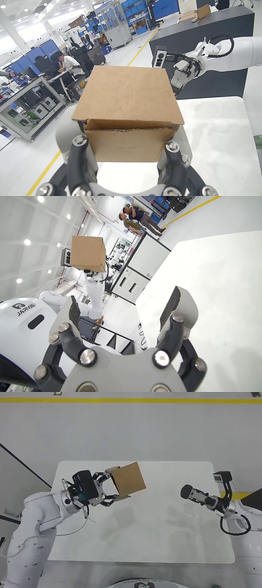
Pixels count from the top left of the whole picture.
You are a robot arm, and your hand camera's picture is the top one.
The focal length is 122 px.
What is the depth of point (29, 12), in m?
5.03
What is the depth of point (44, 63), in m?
2.62
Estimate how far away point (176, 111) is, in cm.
9.7
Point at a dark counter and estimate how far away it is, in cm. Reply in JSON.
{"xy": [218, 83], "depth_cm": 106.7}
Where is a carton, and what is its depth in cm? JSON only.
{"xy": [128, 112], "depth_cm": 9.5}
